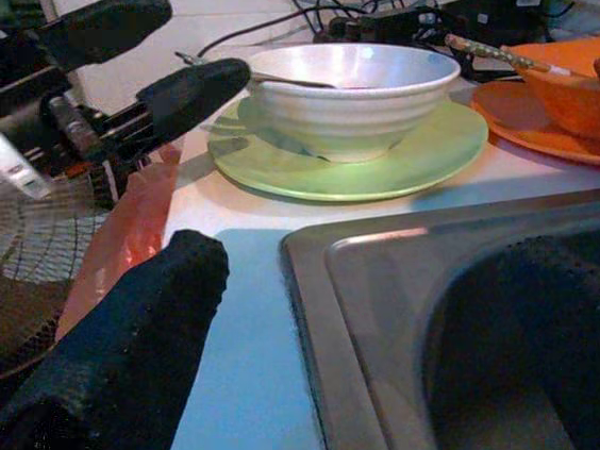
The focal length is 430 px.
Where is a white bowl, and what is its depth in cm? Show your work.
Position in the image: (344, 123)
Opposite edges: (254, 102), (437, 102)
Span in the image = 437 - 254 = 183 px
Actual span ≈ 11.8 cm
Distance from the camera = focal length × actual span / span in the image = 430 × 11.8 / 183 = 27.7 cm
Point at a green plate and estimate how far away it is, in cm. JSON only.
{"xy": [266, 161], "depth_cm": 31.0}
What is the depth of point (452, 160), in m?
0.30
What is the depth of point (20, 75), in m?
0.21
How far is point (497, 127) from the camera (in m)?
0.36
